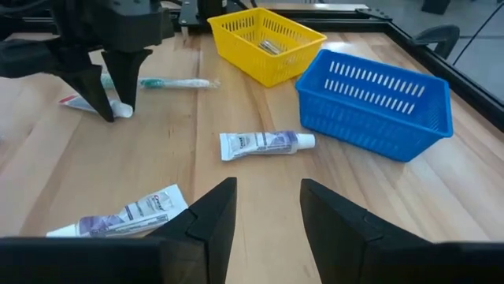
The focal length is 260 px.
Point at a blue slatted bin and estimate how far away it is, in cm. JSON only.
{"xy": [376, 102], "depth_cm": 34.1}
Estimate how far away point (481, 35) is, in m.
2.757
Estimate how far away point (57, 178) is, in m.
0.241
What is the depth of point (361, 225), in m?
0.066
